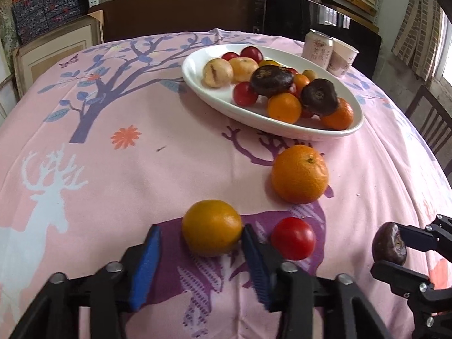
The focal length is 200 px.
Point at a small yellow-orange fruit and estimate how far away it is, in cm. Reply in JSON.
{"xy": [212, 227], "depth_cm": 10.7}
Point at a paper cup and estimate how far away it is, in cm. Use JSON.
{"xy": [344, 56], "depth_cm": 28.3}
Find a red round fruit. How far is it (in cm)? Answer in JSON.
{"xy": [293, 238], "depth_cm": 11.3}
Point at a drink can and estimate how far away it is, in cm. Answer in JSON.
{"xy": [316, 48], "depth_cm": 29.0}
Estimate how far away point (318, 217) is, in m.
0.144
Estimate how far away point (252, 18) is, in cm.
79.9
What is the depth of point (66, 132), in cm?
19.8
